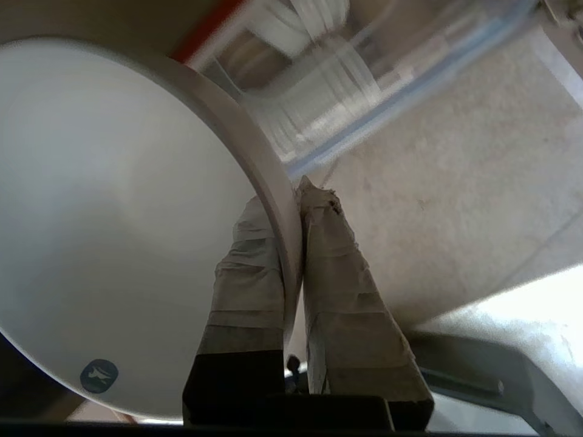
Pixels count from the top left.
Is the point at [246, 75] farther from the camera than the dish @ [80, 201]?
Options: Yes | No
-> Yes
how far between the dish @ [80, 201] and the point at [200, 135]
Options: 48 millimeters | 23 millimeters
-> 48 millimeters
What's the range from the camera to the point at [200, 135]?
Options: 261 millimeters | 169 millimeters | 402 millimeters | 109 millimeters
-> 109 millimeters
Can you see whether the point at [317, 106] or the point at [98, 220] is farther from the camera?
Options: the point at [98, 220] | the point at [317, 106]
-> the point at [317, 106]
Which object lies further away from the lens, the point at [114, 326] or the point at [545, 149]?
Options: the point at [545, 149] | the point at [114, 326]
-> the point at [545, 149]
If I'm looking through this camera, how far away is the point at [220, 229]?
Options: 660 millimeters | 124 millimeters | 378 millimeters | 216 millimeters
-> 124 millimeters
Based on this photo, what's the distance between the point at [98, 220] and the point at [114, 326]?
Options: 36 millimeters | 17 millimeters
-> 36 millimeters
